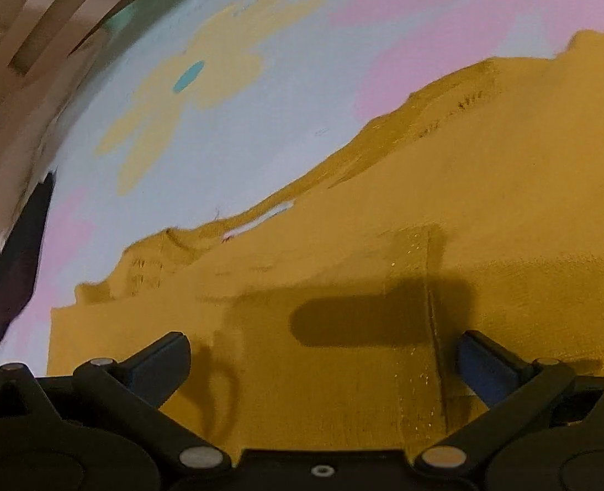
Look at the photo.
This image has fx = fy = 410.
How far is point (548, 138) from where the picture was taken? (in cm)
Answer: 14.3 cm
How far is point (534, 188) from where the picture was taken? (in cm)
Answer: 14.2 cm
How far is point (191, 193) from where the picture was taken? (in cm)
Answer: 29.8 cm
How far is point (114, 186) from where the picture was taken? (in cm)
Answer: 40.2 cm
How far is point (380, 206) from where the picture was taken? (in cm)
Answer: 18.5 cm
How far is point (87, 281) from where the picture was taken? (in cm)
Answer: 34.8 cm
